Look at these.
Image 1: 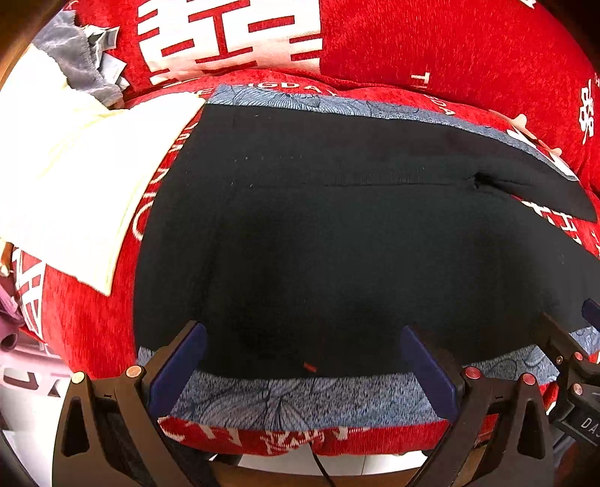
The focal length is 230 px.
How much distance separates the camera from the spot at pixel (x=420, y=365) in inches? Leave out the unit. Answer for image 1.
3.2

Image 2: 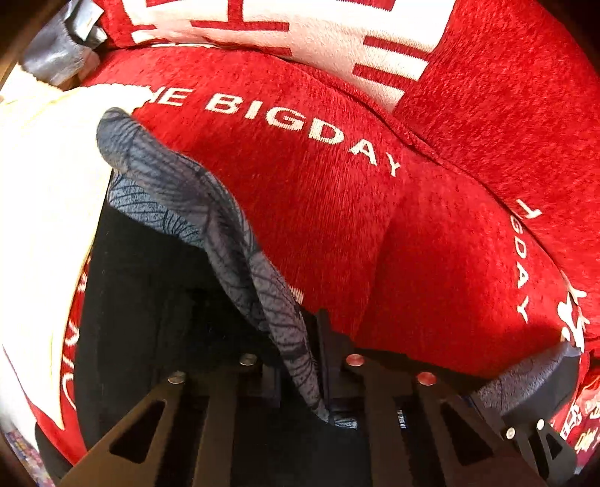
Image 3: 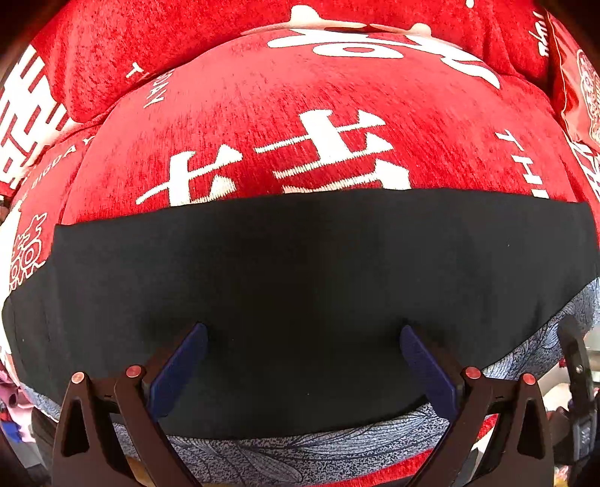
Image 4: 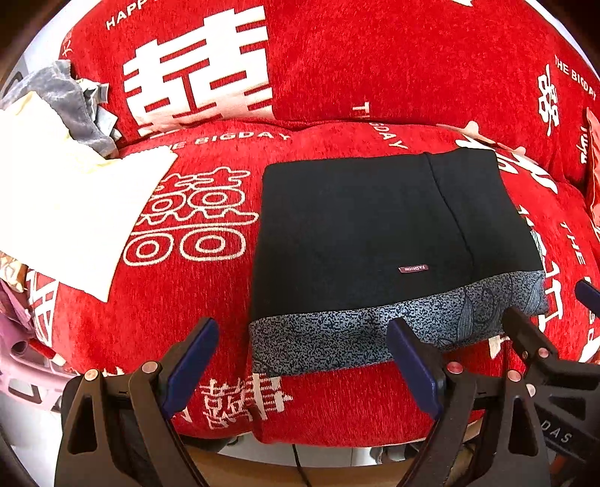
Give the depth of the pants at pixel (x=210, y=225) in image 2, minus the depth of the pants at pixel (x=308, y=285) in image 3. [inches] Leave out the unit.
-1.2

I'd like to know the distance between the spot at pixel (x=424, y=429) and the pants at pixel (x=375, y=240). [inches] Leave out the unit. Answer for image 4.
7.4

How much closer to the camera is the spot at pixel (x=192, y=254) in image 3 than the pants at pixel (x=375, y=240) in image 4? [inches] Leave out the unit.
1.7

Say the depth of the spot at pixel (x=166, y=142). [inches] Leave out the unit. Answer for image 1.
8.1

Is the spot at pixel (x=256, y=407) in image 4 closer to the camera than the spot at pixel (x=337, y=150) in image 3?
no

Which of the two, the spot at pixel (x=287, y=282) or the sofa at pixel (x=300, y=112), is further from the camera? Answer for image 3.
sofa at pixel (x=300, y=112)

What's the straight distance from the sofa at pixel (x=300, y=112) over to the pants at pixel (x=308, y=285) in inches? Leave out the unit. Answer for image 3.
5.4

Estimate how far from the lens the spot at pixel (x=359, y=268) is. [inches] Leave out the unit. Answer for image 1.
5.8

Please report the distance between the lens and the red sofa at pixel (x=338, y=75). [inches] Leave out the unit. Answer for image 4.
13.2

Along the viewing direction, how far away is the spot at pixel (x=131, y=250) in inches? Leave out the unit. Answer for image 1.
6.3

